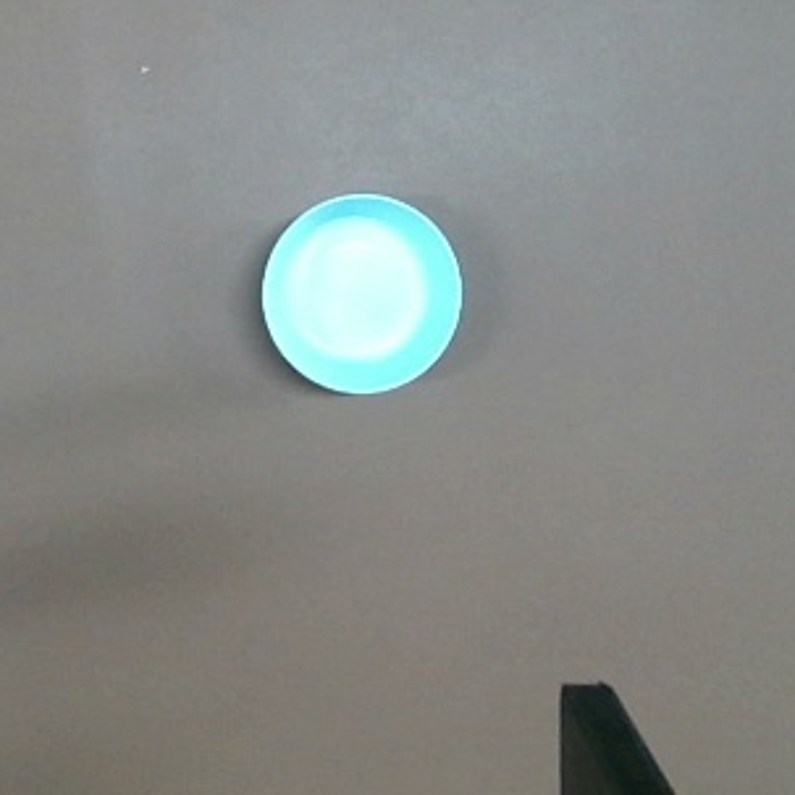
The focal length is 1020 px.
<question>Hey, how wide's the blue bowl at column 360, row 276?
Options: 8.7 in | 2.6 in | 1.4 in | 4.8 in</question>
<answer>4.8 in</answer>
<question>How far back from the lens is the blue bowl at column 360, row 276?
Options: 25.3 in | 16.6 in</question>
<answer>25.3 in</answer>
